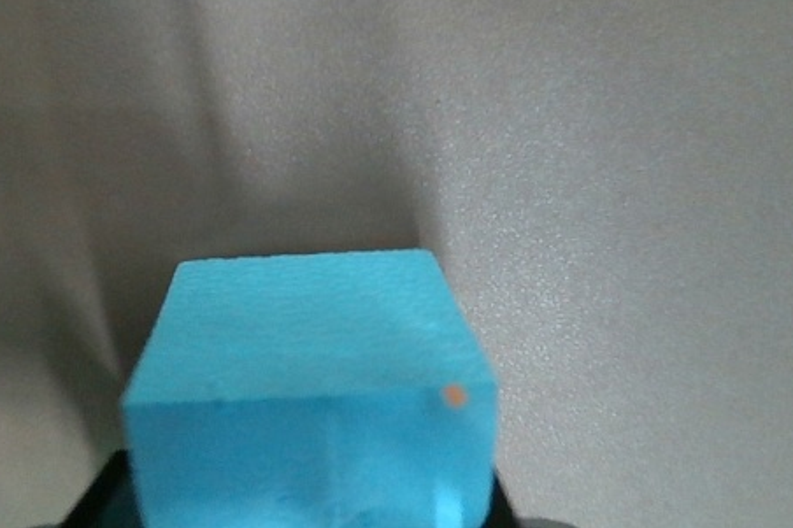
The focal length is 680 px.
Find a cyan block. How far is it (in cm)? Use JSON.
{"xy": [313, 395], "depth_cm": 11.2}
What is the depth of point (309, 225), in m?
0.163
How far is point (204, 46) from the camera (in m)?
0.149
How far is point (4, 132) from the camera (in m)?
0.151
